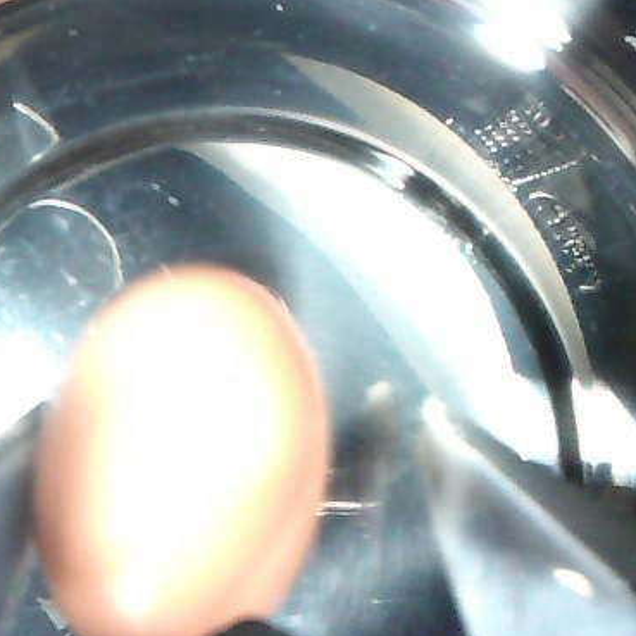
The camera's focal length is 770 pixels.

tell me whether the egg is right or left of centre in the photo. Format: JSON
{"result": "left"}
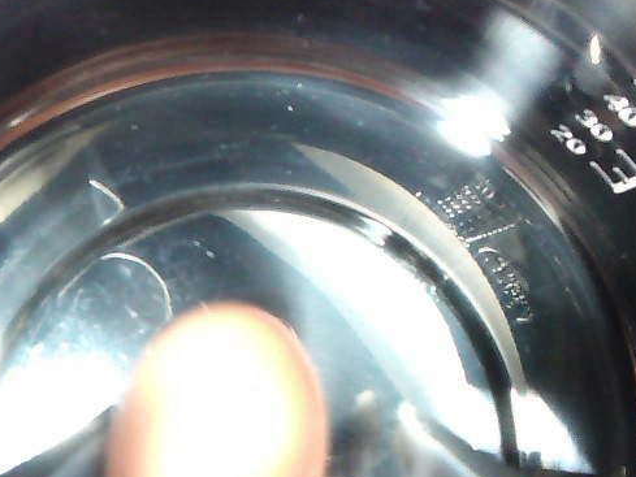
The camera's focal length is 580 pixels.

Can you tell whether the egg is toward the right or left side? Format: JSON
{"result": "left"}
